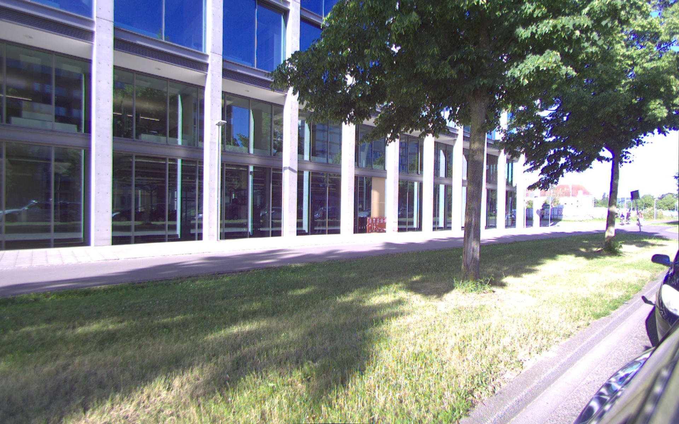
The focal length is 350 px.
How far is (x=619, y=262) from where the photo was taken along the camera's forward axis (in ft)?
30.9

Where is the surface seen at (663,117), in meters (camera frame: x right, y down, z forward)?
(10.92, -2.90, 11.65)

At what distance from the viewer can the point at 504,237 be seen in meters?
19.7

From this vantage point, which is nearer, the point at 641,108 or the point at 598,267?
the point at 598,267

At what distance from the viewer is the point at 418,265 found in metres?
9.06

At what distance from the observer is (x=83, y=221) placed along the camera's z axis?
1296 centimetres

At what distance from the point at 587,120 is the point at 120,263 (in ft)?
51.6

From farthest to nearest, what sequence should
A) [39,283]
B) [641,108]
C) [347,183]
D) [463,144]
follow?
[463,144] > [347,183] > [641,108] > [39,283]

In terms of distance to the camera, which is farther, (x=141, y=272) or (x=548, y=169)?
(x=548, y=169)

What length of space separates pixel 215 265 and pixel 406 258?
5.32m

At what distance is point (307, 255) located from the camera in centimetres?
1072

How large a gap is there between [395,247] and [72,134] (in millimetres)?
12337

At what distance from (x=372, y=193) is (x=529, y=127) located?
10.8 meters

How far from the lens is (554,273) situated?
8013 millimetres

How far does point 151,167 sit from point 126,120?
3.39m

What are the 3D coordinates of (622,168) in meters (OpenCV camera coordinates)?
(10.58, -1.40, 12.92)

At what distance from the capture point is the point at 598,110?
11249 millimetres

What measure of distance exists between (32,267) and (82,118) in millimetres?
7076

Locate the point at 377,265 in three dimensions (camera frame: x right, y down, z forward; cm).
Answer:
(108, 142, 903)

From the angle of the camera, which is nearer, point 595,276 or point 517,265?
point 595,276

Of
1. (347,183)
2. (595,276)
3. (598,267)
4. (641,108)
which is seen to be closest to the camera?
(595,276)

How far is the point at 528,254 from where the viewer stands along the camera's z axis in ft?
37.6

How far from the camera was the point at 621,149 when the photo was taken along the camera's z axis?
13.0 m
